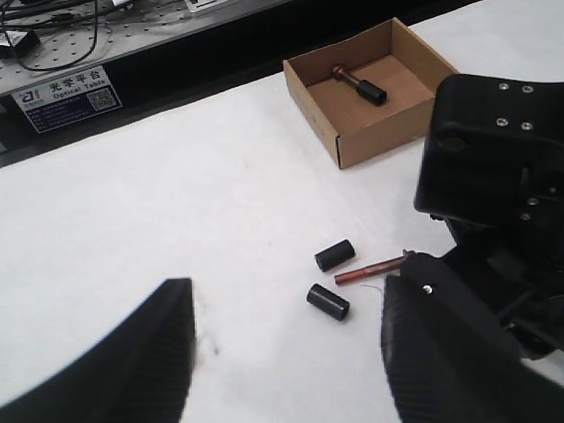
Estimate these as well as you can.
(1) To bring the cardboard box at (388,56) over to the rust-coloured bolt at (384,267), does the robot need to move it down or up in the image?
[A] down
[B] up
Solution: A
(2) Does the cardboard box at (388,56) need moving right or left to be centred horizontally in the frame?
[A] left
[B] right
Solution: A
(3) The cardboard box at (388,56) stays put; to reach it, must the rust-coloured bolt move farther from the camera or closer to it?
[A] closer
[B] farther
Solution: B
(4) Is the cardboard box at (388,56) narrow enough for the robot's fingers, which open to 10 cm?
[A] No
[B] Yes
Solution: A
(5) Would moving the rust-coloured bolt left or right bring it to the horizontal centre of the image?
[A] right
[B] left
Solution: B
